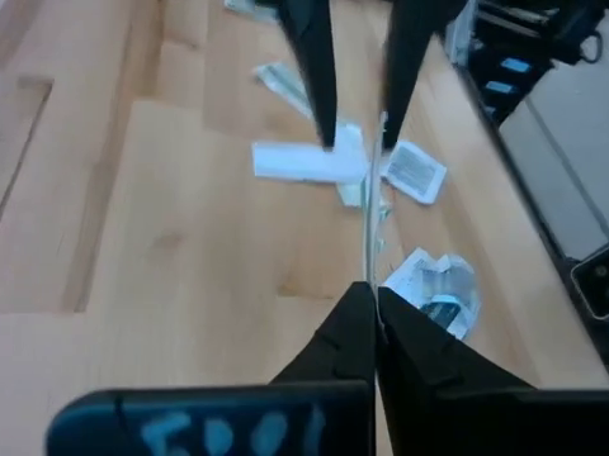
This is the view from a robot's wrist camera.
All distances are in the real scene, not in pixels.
The vector from pixel [495, 227] to pixel [282, 350] has a length of 8.1 inches.
Pixel [306, 223] is at a depth of 10.3 inches.
Seen from the camera, pixel [282, 350] lies at a depth of 8.2 inches.
Pixel [580, 231] is at a depth of 69.7 inches.
